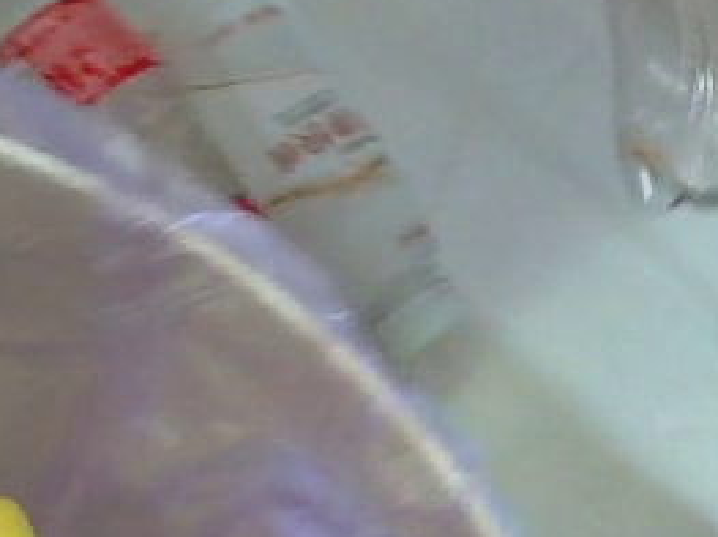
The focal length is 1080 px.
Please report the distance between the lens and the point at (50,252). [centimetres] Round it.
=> 19 centimetres.
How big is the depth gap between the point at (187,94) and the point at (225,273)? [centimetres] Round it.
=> 33 centimetres.
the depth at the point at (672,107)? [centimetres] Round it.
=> 33 centimetres.
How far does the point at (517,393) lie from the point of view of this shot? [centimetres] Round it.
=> 54 centimetres.
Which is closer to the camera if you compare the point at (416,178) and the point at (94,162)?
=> The point at (94,162).
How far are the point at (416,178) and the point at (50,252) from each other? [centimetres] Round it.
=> 40 centimetres.
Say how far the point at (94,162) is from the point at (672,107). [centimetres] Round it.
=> 21 centimetres.
